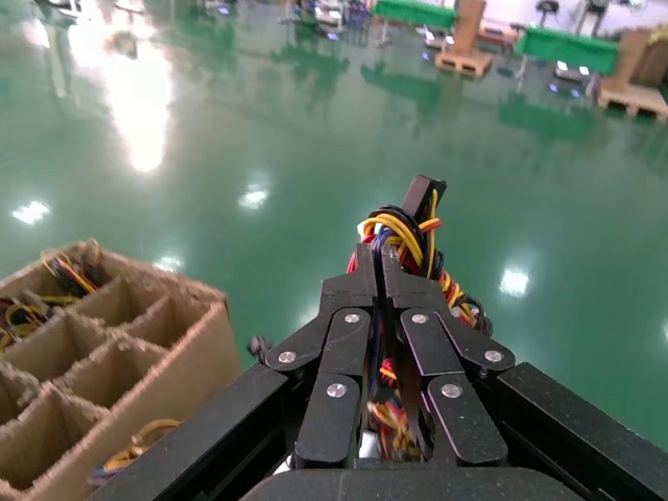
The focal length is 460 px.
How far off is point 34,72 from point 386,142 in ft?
9.852

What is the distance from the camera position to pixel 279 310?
6.675 ft

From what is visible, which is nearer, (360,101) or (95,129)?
(95,129)

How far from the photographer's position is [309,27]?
6409 mm

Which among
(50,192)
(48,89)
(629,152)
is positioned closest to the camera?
(50,192)

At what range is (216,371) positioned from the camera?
0.604m

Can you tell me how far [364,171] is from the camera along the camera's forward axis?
3178 mm

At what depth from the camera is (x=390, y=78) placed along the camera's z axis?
16.412ft

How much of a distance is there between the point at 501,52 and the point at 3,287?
24.403ft

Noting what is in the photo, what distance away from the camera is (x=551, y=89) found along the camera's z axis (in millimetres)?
5562

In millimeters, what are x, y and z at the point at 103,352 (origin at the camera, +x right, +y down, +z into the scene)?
(-274, 121, 546)

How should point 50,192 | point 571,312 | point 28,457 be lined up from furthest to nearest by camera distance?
point 50,192 > point 571,312 > point 28,457

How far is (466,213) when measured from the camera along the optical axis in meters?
2.875

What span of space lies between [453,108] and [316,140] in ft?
5.777

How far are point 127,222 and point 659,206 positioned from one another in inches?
142.38

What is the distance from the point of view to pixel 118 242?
7.451 ft

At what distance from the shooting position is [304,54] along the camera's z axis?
5.307 m

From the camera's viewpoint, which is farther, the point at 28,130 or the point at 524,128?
the point at 524,128

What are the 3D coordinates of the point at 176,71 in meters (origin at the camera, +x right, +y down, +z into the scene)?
(-1.477, -1.687, 4.330)

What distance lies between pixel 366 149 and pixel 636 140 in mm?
2963

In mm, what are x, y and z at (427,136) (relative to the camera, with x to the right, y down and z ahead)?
(792, -966, 3837)

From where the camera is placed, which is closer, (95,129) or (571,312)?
(571,312)

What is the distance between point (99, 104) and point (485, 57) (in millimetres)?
4620
